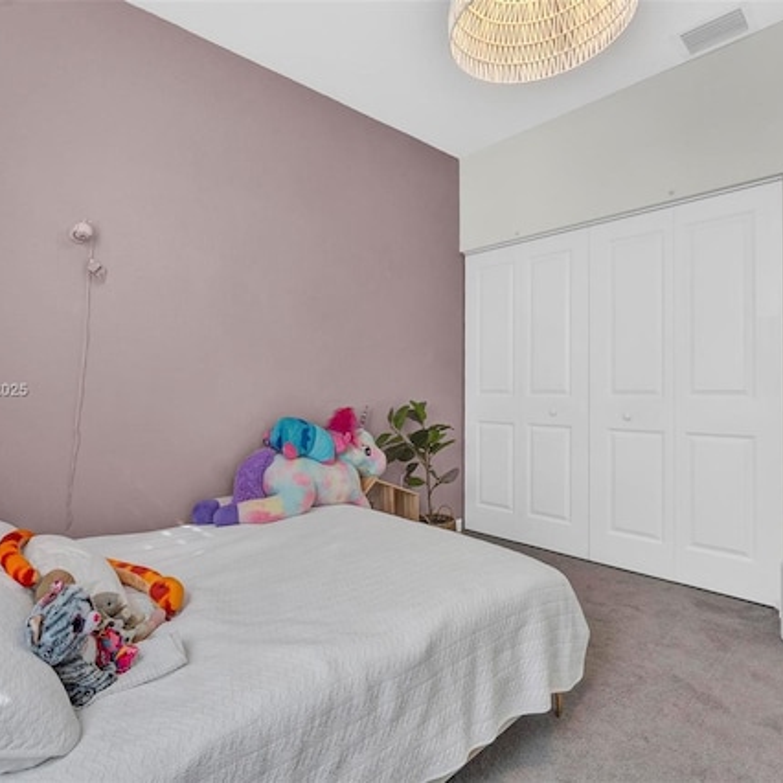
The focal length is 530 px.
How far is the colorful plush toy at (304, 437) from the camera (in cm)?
254.5
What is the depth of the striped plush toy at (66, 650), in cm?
99.0
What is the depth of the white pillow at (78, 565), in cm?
133.6
